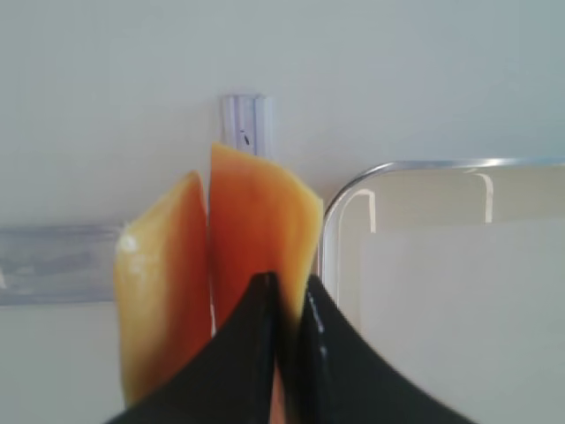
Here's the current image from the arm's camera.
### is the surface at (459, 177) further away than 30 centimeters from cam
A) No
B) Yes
A)

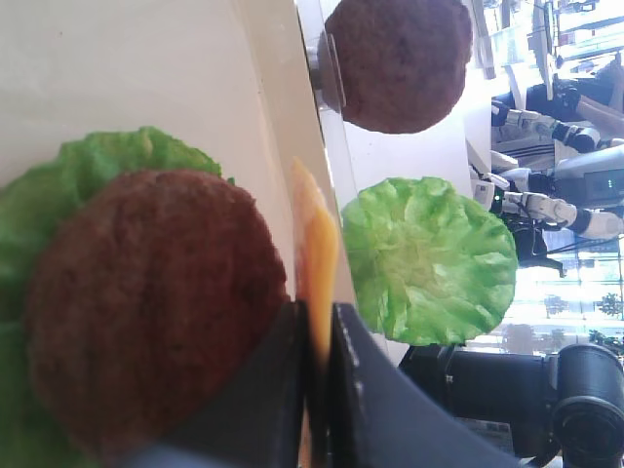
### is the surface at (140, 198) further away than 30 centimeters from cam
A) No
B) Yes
A)

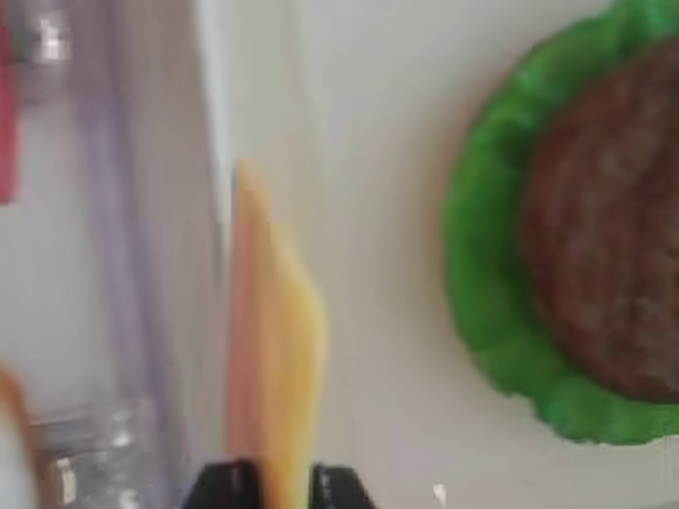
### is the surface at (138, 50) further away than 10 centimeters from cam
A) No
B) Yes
B)

